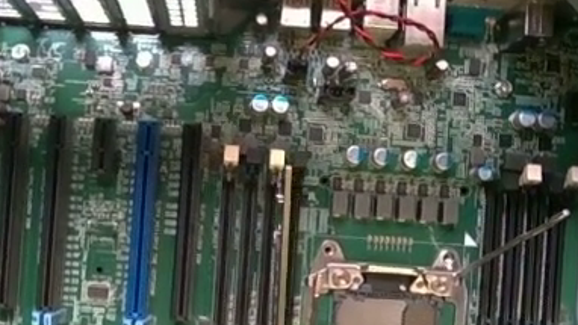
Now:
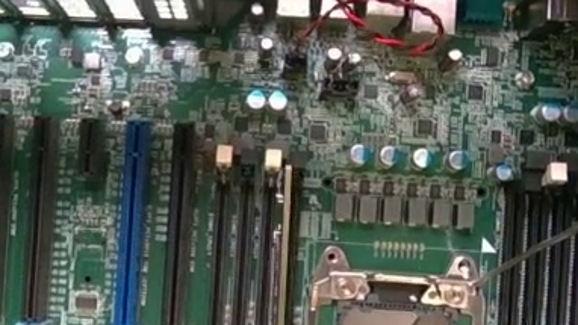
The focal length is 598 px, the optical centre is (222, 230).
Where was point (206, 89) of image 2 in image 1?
[212, 93]
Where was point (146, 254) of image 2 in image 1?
[155, 247]
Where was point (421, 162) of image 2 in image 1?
[410, 163]
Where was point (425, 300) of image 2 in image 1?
[414, 289]
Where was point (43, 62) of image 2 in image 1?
[57, 64]
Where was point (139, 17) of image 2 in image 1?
[151, 23]
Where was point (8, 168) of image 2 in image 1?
[24, 164]
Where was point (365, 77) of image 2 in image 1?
[360, 84]
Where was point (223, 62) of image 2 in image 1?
[228, 67]
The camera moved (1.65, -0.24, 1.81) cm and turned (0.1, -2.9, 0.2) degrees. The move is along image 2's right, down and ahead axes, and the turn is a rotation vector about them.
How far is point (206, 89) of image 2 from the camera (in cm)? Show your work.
Match in image 1: (212, 93)
Lens distortion: small
Corrected for the turn = (212, 93) rotated by (-0.1, 2.9, -0.2) degrees = (242, 94)
Disparity in x = 242 − 206 = 36 px
Pixels from centre = 242 − 222 = 20 px
Depth = (focal length × move right − pixels from centre × move ahead) ÷ disparity = (598 × 1.65 − 20 × 1.81) ÷ 36 = (986.7 − 36.2) ÷ 36 = 950.5 ÷ 36 = 26.4 cm
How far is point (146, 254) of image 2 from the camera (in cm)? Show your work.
Match in image 1: (155, 247)
Lens distortion: small
Corrected for the turn = (155, 247) rotated by (-0.1, 2.9, -0.2) degrees = (186, 248)
Disparity in x = 186 − 146 = 40 px
Pixels from centre = 186 − 222 = -36 px
Depth = (focal length × move right − pixels from centre × move ahead) ÷ disparity = (598 × 1.65 − (-36) × 1.81) ÷ 40 = (986.7 − (-65.16)) ÷ 40 = 1051.86 ÷ 40 = 26.3 cm
